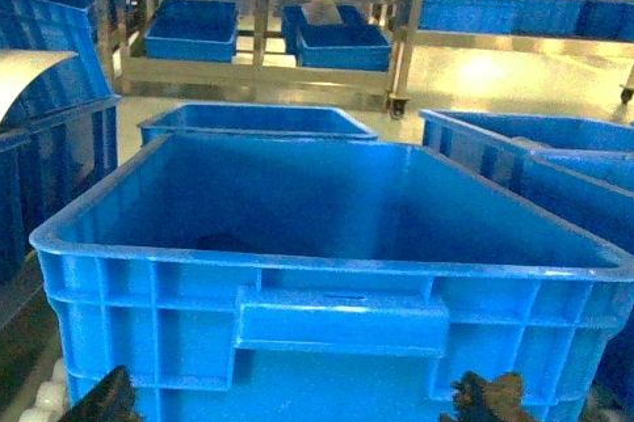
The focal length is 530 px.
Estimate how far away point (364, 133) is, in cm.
75.2
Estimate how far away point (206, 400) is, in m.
0.30
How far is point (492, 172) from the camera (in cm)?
72.3
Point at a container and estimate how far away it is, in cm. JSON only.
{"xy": [290, 330], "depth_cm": 26.0}
